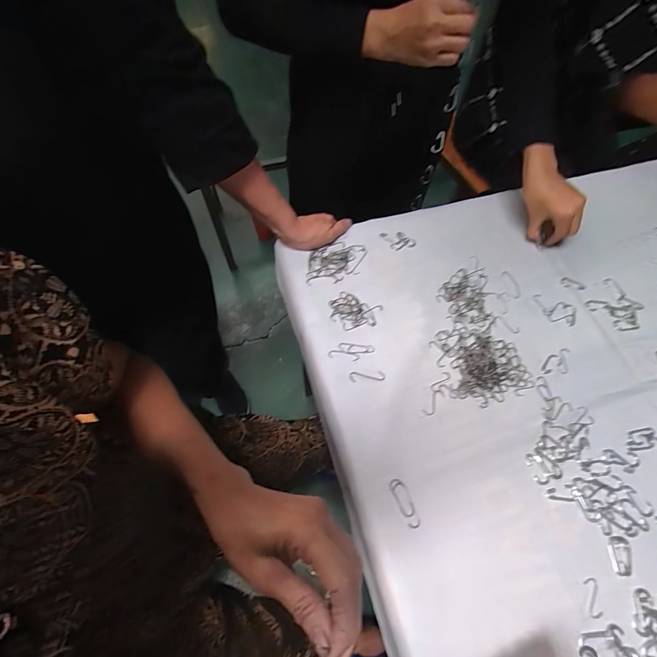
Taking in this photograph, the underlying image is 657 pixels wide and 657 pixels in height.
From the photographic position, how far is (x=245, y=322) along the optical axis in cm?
137.6

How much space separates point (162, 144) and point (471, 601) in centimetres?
60.6

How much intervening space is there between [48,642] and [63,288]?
0.23 metres

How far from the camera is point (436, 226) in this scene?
60.3 centimetres

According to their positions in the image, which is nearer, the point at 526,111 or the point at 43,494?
the point at 43,494

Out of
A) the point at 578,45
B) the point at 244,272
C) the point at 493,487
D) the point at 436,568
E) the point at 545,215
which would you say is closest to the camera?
the point at 436,568

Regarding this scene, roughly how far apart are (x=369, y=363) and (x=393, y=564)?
23.3cm

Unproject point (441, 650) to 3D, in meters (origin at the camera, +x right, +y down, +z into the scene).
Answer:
(0.110, 0.315, 0.345)

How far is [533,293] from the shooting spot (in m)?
0.55

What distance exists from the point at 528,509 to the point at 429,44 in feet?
1.86

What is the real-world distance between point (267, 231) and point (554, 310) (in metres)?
1.25

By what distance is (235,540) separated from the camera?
231 millimetres

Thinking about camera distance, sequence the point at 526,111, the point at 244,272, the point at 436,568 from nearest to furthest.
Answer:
the point at 436,568 → the point at 526,111 → the point at 244,272

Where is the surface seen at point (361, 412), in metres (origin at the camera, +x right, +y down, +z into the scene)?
(0.043, 0.110, 0.458)

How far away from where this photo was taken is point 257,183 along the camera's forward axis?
0.46 metres

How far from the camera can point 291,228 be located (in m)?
0.54

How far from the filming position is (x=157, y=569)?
1.276 feet

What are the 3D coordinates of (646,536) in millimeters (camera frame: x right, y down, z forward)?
(359, 235, 399)

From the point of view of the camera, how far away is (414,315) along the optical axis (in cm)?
52.6

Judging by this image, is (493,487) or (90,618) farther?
(493,487)

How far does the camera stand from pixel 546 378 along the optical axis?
48.4 centimetres

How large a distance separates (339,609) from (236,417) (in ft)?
1.45
